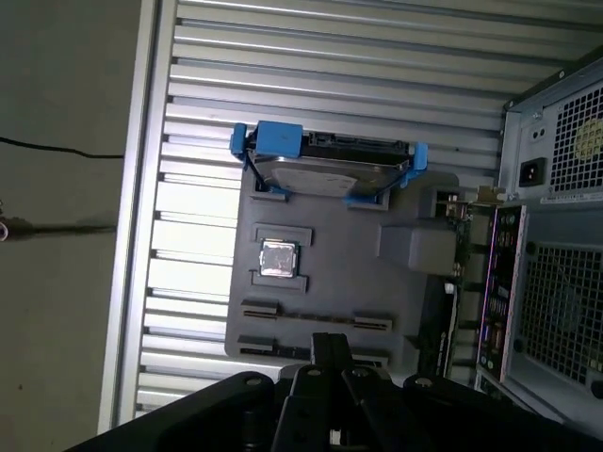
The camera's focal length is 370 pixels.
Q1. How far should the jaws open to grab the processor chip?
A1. Around 3.5cm, I'd say.

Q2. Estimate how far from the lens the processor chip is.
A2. Estimated at 35.9cm.

